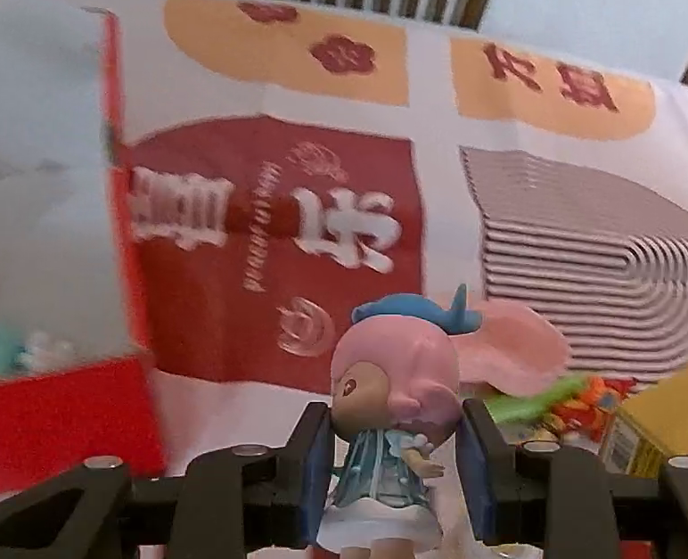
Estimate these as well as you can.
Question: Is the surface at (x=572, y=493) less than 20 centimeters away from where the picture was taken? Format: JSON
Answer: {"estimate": true}

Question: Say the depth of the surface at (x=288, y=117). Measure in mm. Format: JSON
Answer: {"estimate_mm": 461}

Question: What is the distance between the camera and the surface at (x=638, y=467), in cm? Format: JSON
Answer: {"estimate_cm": 14}

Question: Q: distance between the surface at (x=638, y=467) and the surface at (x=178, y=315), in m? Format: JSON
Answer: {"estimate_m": 0.25}

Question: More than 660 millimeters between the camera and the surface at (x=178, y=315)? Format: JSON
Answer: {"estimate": false}

